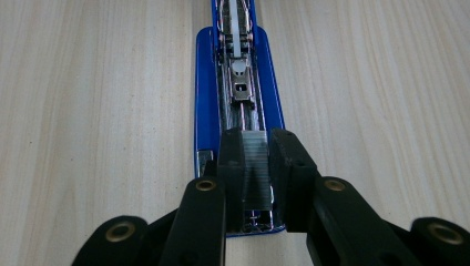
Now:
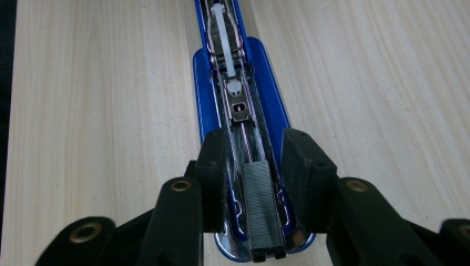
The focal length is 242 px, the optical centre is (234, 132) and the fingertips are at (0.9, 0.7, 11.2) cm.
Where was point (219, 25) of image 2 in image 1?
[231, 7]
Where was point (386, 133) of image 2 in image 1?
[365, 135]
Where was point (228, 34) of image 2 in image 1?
[239, 17]
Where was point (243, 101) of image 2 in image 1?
[245, 82]
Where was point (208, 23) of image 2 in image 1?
[221, 2]
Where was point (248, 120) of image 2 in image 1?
[248, 101]
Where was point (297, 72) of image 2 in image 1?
[294, 68]
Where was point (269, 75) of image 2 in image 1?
[269, 66]
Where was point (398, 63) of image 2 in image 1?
[383, 75]
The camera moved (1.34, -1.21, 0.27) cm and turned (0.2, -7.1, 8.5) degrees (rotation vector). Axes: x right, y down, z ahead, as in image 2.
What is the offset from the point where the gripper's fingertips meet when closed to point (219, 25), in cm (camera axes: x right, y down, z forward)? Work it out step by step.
Same point in image 1: (231, 7)
Lens distortion: small
Without the rotation = (231, 7) rotated by (-0.2, 7.1, -8.5) degrees = (243, 7)
Parallax in x = 243 - 219 = 24 px
Pixels from centre = 243 - 234 = 9 px
Depth = (focal length × move right - pixels from centre × move ahead) / parallax = (242 × 1.34 - 9 × 0.27) / 24 = (324.28 - 2.43) / 24 = 321.85 / 24 = 13.4 cm
Right of the camera = (x - centre x) × depth / focal length = (219 - 234) × 13.4 / 242 = -0.8 cm
Down from the camera = (y - centre y) × depth / focal length = (25 - 132) × 13.4 / 242 = -5.9 cm
Offset = (right, down, depth) - fingertips = (-0.8, -5.9, 13.4) - (0.9, 0.7, 11.2) = (-1.7, -6.6, 2.2) cm
Would the fingertips close on that exact spot? no
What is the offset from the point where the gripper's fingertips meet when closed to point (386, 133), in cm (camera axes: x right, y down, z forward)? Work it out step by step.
Same point in image 1: (365, 135)
Lens distortion: small
Without the rotation = (365, 135) rotated by (-0.2, 7.1, -8.5) degrees = (406, 113)
Parallax in x = 406 - 386 = 20 px
Pixels from centre = 406 - 234 = 172 px
Depth = (focal length × move right - pixels from centre × move ahead) / parallax = (242 × 1.34 - 172 × 0.27) / 20 = (324.28 - 46.44) / 20 = 277.84 / 20 = 13.9 cm
Right of the camera = (x - centre x) × depth / focal length = (386 - 234) × 13.9 / 242 = 8.7 cm
Down from the camera = (y - centre y) × depth / focal length = (133 - 132) × 13.9 / 242 = 0.1 cm
Offset = (right, down, depth) - fingertips = (8.7, 0.1, 13.9) - (0.9, 0.7, 11.2) = (7.8, -0.6, 2.7) cm
Would the fingertips close on that exact spot? no
